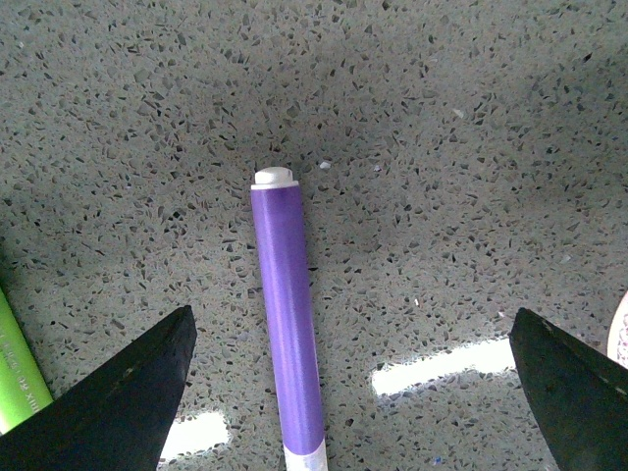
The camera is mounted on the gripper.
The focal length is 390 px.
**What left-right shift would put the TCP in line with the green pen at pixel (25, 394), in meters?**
Left 0.105 m.

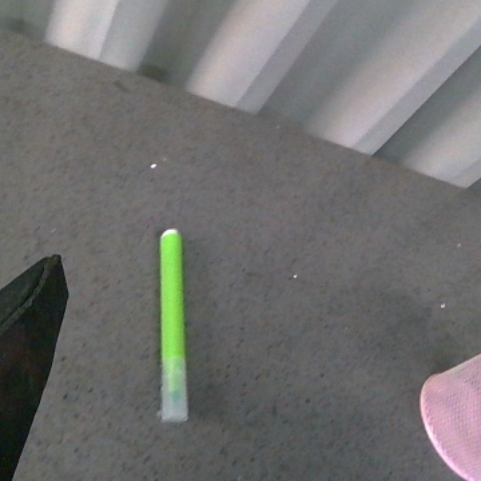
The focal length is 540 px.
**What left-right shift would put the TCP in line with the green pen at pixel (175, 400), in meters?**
Left 0.040 m.

